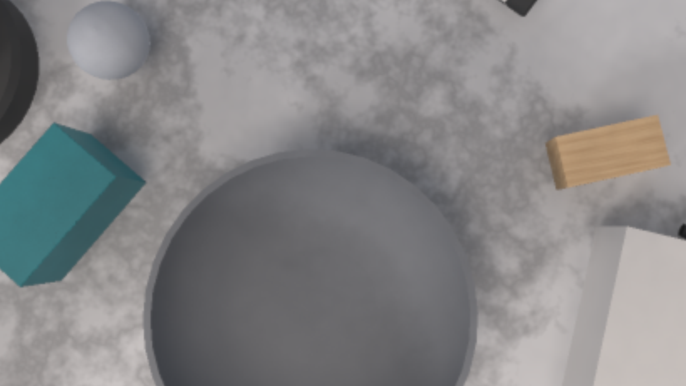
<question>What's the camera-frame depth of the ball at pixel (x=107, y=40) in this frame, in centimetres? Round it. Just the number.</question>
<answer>32</answer>
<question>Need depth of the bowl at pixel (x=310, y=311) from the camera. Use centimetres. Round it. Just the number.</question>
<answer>34</answer>
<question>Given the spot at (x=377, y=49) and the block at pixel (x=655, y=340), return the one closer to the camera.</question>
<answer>block at pixel (x=655, y=340)</answer>
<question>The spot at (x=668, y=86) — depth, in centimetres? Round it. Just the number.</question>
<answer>33</answer>
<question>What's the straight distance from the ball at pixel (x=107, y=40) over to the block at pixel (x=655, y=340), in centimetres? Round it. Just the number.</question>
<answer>26</answer>
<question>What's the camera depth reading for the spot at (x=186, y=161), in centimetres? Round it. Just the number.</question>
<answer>35</answer>
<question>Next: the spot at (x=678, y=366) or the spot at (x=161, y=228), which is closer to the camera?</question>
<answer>spot at (x=678, y=366)</answer>
